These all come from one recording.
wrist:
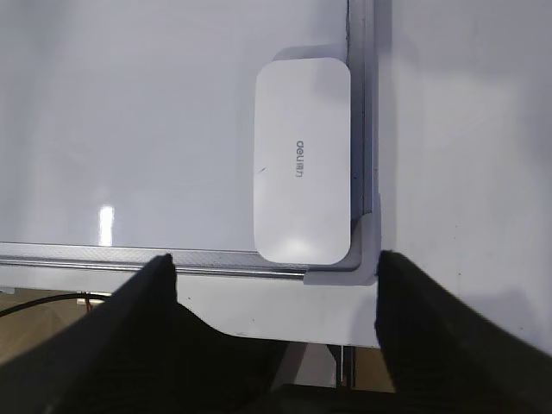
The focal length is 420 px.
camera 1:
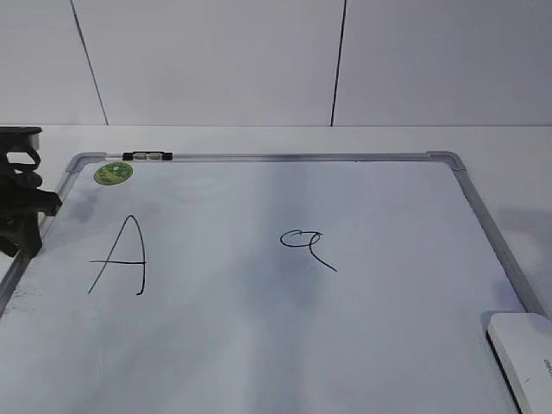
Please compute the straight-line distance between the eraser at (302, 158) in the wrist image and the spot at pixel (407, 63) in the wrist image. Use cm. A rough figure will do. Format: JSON {"value_cm": 11}
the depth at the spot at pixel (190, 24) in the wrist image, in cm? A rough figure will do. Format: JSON {"value_cm": 33}
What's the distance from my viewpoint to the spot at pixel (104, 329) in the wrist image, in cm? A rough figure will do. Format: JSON {"value_cm": 8}
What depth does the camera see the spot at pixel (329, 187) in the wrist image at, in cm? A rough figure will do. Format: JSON {"value_cm": 26}
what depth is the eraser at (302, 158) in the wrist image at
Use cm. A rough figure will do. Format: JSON {"value_cm": 27}
